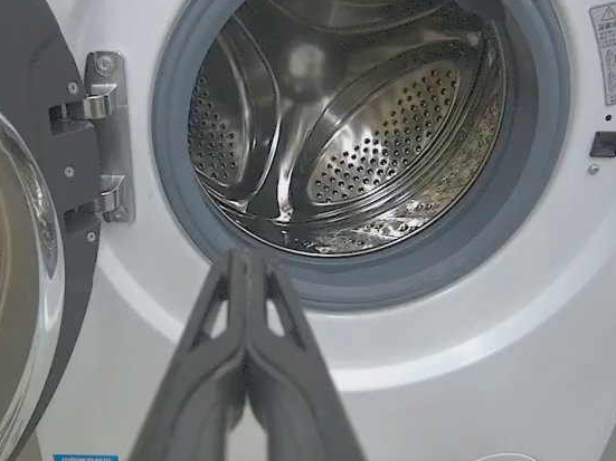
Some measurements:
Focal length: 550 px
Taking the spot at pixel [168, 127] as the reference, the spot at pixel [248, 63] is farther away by 14 inches.
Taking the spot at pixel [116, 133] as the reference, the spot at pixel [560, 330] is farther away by 4 inches.
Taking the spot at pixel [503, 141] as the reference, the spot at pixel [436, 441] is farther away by 3 inches.
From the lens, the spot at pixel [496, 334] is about 21 inches away.
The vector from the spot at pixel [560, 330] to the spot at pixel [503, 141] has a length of 7 inches.
